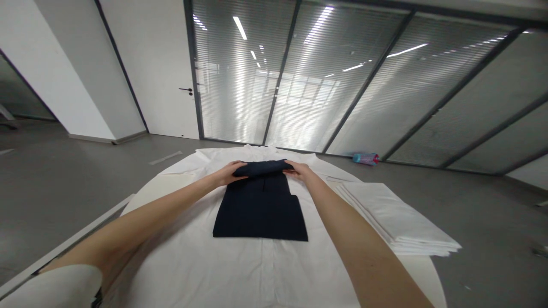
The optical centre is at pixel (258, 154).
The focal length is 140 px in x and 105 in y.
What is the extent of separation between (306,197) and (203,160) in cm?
43.8

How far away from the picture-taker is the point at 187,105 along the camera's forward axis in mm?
1990

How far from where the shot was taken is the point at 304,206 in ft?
1.316

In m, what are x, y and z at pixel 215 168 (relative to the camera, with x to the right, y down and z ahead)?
(-0.169, 0.073, 0.535)

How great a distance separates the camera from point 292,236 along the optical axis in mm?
317

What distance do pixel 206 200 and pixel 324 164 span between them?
22.64 inches

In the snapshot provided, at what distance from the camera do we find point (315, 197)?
34.4 cm

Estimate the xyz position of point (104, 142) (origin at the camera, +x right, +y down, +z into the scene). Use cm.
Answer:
(-230.1, -22.8, 203.6)

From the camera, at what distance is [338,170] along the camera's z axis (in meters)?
0.648

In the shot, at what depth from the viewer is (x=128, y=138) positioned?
218.9 centimetres

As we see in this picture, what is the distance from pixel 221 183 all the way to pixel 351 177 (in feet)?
1.850

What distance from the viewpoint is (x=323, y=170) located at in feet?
2.027

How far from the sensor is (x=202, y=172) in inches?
19.86

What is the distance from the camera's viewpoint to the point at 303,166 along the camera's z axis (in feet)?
1.464

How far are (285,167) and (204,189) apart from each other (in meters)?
0.296

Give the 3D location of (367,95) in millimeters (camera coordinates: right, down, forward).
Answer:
(2231, -1592, 2753)
